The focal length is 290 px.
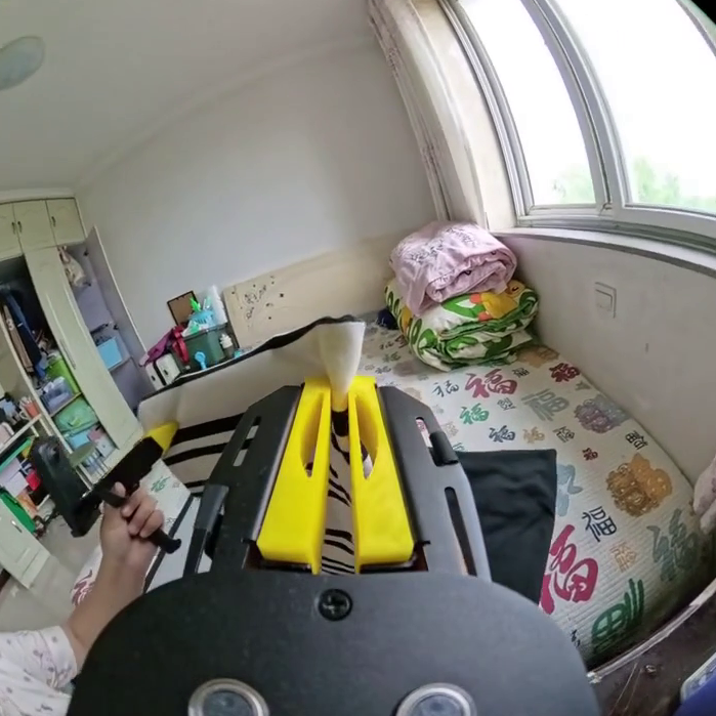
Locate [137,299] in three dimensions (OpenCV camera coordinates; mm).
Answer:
(-2693, -774, 2885)

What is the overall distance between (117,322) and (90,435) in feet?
5.031

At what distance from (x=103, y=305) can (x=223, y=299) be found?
74.16 inches

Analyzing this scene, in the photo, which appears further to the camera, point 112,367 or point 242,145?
point 112,367

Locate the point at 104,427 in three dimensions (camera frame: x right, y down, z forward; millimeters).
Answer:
(-2985, 779, 2519)

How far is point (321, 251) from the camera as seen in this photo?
2.831 meters

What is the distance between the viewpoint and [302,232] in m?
2.739

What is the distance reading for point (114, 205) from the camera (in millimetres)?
2375

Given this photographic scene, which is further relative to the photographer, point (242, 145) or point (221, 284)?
point (221, 284)

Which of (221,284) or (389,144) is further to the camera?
(221,284)

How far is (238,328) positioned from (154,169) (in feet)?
6.977

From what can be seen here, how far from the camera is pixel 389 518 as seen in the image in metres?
0.063

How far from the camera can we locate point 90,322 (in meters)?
2.721

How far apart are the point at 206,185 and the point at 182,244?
0.691 m

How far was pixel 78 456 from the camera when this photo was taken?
6.243 feet

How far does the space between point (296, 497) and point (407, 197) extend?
3.062 meters

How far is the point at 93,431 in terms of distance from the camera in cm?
241.7

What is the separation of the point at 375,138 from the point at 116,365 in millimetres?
4032

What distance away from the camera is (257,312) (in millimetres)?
3067

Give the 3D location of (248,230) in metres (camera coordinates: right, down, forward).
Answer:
(-1.106, -1.330, 2.701)

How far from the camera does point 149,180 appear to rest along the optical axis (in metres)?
2.341
